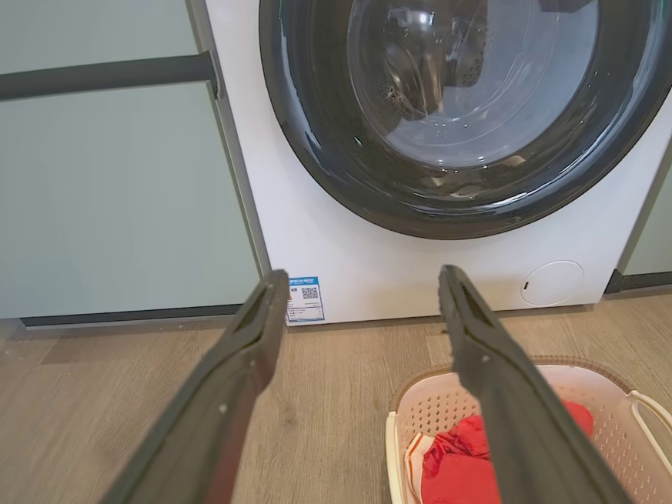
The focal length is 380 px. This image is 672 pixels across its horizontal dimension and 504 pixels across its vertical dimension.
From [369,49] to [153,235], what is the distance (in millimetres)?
427

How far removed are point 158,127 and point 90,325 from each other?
1.780 feet

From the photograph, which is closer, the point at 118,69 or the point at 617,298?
the point at 118,69

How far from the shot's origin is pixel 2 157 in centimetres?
54.0

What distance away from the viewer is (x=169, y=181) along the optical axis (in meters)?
0.56

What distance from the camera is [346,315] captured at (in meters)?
0.71

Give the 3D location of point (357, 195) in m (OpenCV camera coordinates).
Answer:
(0.030, -0.078, 0.516)

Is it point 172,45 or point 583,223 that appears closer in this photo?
point 172,45

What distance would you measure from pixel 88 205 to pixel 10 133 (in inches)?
5.04

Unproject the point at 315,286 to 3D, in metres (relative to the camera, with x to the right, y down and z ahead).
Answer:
(-0.033, 0.059, 0.664)

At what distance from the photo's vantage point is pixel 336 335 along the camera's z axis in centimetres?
73.3

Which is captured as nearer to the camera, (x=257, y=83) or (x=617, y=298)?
(x=257, y=83)

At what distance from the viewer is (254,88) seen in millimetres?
461

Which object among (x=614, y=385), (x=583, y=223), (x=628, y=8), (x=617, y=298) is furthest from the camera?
(x=617, y=298)

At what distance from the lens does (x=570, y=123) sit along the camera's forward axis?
0.45 m

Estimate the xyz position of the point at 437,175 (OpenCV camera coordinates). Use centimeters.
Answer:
(14.2, -10.7, 51.3)

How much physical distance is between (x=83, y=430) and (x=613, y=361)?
894 millimetres

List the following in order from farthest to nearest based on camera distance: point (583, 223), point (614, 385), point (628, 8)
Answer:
point (583, 223) → point (614, 385) → point (628, 8)

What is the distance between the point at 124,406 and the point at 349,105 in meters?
0.62

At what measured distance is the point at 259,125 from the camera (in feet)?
1.61

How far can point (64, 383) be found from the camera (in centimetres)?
73.5

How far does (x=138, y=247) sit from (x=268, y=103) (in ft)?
1.09

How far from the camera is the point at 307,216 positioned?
0.57 m
